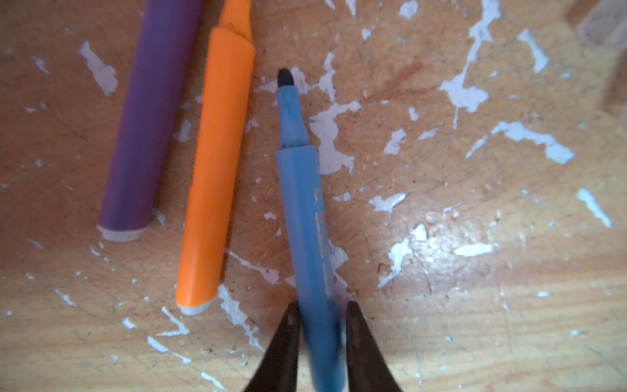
**Find the distance between the orange pen at (217, 170) and the camera.
[A] 0.048 m
[B] 0.079 m**
B

**What's the spatial distance between the blue pen at (305, 210) and the orange pen at (217, 170)?
[A] 0.150 m
[B] 0.034 m
[C] 0.056 m
[D] 0.092 m**
B

**Depth to the blue pen at (305, 210), please.
[A] 0.054 m
[B] 0.080 m**
B

**At what distance from the camera does the spot at pixel (448, 87) appear?
[A] 0.040 m
[B] 0.082 m
[C] 0.057 m
[D] 0.118 m**
B

